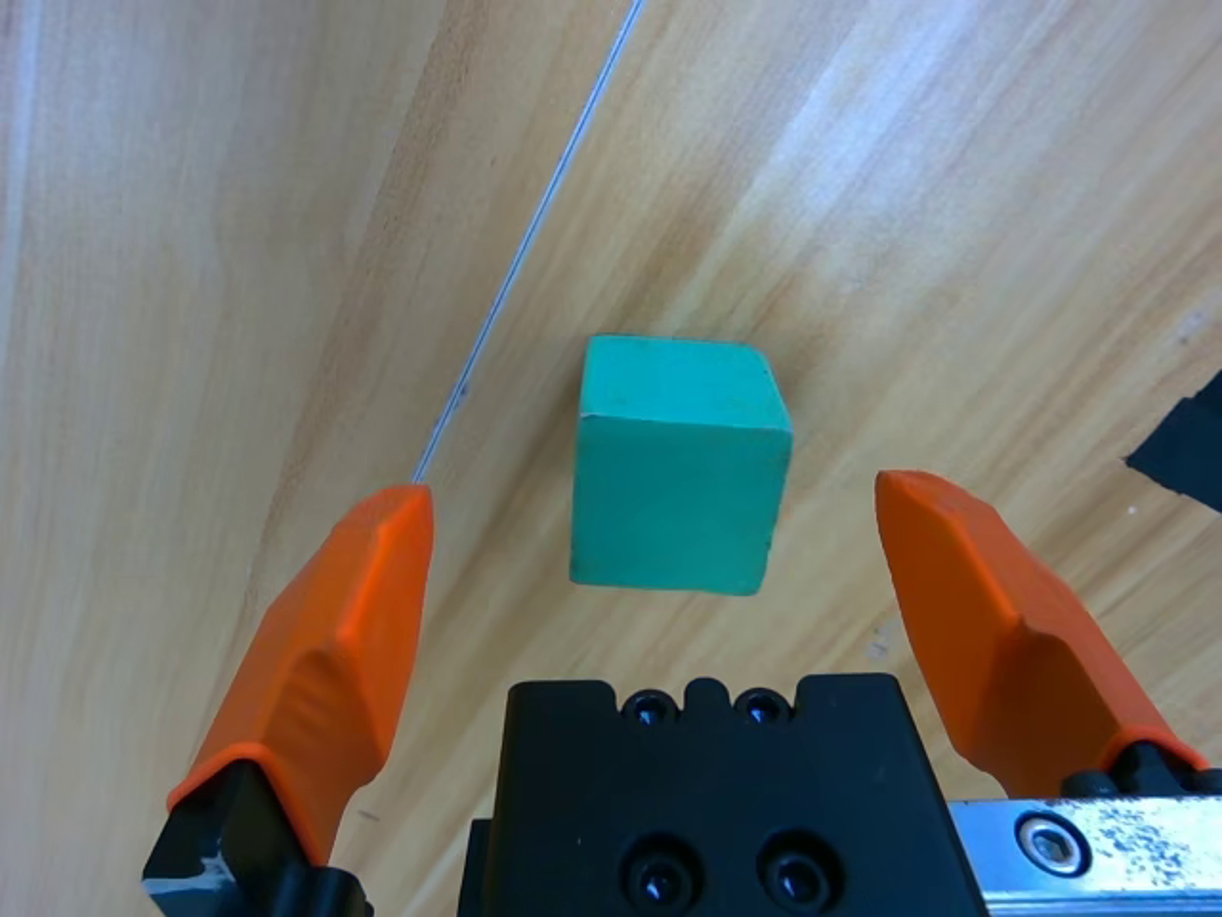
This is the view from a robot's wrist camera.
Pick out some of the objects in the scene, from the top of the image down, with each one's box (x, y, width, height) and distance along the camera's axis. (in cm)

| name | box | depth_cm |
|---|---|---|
| green cube | [571, 336, 221, 258] | 14.1 |
| black tape piece | [1127, 373, 95, 139] | 18.5 |

